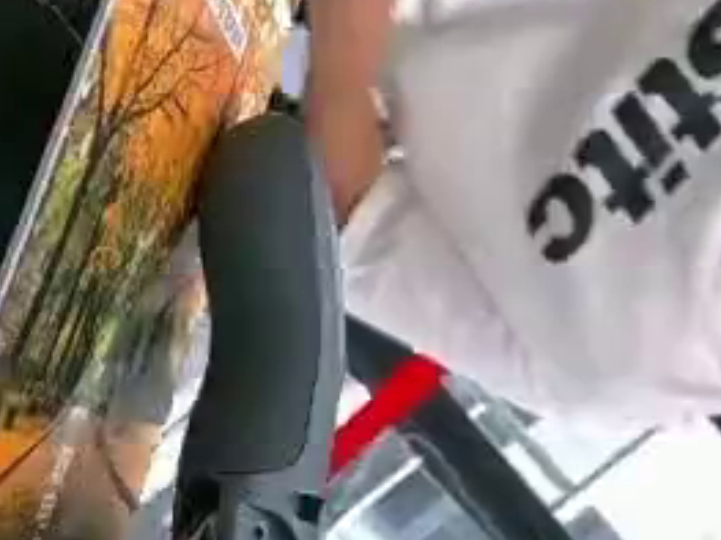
depth of the spot at pixel <524, 481>: 3.57 m
3D distance between the spot at pixel <645, 86> and the spot at pixel <708, 338>: 0.17 m
the spot at pixel <533, 497> minus the spot at pixel <708, 338> depth: 2.70 m
camera-to-spot at pixel <714, 253> distance: 0.83 m
foreground pick, the spot at pixel <645, 86> vs the spot at pixel <478, 538>: the spot at pixel <645, 86>
est. distance the spot at pixel <714, 253> to the spot at pixel <478, 538>: 3.02 m
